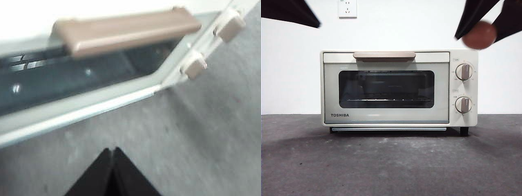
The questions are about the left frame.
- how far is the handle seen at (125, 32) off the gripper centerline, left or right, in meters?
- Close to 0.008 m right.
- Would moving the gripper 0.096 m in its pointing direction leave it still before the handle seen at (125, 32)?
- yes
